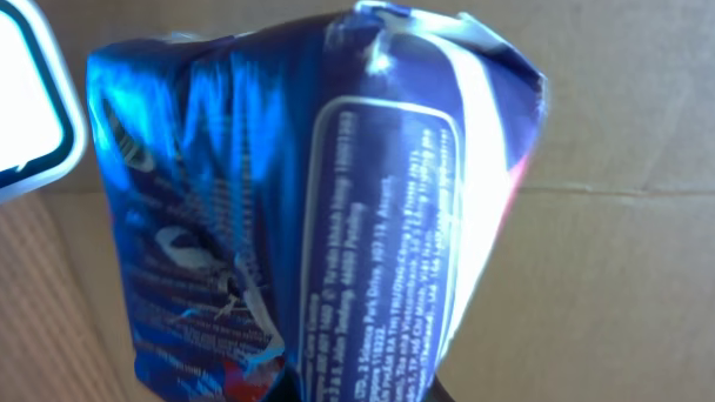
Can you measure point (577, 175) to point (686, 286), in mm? Roughly 133 millimetres
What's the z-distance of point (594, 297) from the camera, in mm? Roughly 286 millimetres
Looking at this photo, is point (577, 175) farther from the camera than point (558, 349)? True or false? False
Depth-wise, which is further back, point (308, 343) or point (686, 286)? Point (686, 286)
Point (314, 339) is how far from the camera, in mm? Roughly 62 millimetres
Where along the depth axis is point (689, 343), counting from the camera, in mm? Roughly 304 millimetres
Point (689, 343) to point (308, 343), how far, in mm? Roughly 376 millimetres
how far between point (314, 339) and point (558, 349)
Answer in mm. Roughly 314 millimetres
